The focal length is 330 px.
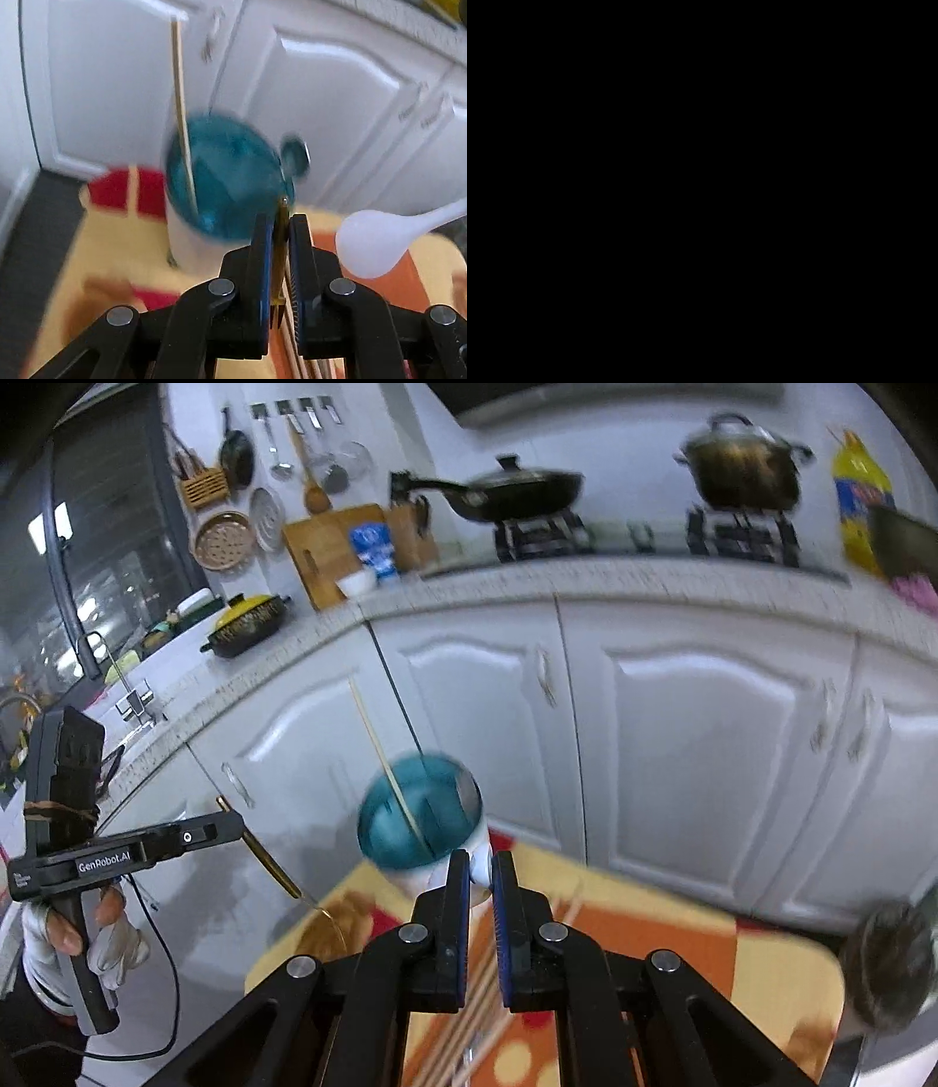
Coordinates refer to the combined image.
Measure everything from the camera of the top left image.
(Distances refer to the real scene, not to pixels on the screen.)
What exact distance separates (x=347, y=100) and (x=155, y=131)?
1.418 ft

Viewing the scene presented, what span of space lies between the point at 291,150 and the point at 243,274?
0.680ft

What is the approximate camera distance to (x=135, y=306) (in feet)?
1.022

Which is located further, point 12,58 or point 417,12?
point 12,58

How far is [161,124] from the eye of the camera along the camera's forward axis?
0.714m

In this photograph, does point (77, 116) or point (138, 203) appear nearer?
point (138, 203)

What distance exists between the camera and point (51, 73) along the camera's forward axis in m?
0.613

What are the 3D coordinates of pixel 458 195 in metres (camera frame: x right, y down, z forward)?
(0.727, 0.039, 0.881)

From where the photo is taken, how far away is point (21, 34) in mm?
532

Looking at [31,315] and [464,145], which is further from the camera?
[464,145]

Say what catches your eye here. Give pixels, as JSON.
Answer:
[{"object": "white spoon", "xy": [380, 240]}, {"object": "gold-coloured utensil", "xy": [282, 252]}]

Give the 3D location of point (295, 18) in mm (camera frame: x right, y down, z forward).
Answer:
(102, -294, 501)

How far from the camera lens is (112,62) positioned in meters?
0.589

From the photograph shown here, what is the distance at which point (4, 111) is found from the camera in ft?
1.882

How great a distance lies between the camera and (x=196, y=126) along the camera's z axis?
0.298m

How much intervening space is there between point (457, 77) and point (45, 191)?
1.122m

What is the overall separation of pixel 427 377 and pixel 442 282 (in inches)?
18.96

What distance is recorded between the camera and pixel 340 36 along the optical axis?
517 millimetres
